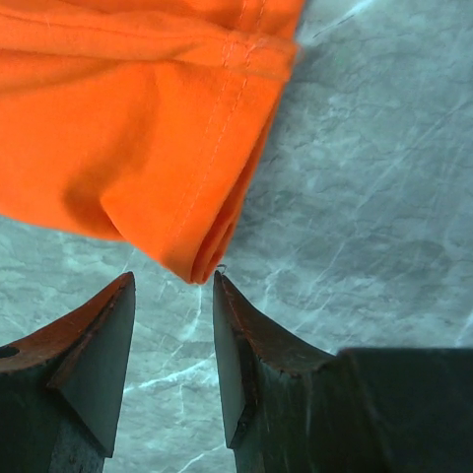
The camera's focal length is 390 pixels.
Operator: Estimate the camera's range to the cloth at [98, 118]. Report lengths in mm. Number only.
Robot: 146
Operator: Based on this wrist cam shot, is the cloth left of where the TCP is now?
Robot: yep
